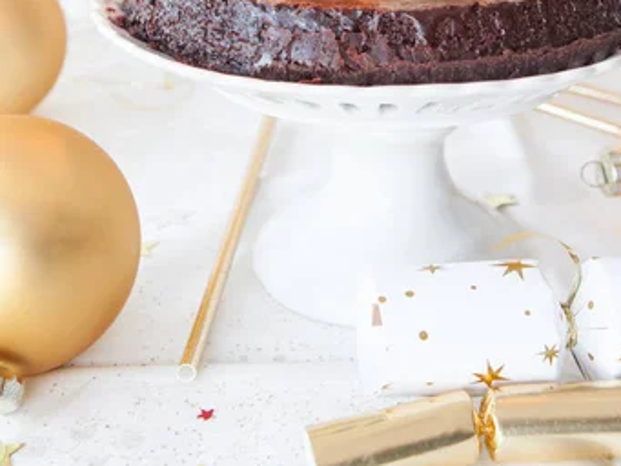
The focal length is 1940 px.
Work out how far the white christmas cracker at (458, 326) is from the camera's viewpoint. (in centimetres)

~73.1 centimetres

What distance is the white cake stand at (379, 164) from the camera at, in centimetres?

~84.5 centimetres

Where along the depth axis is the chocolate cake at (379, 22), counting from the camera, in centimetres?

~74.8 centimetres

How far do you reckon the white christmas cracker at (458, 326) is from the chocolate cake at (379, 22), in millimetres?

~119 millimetres

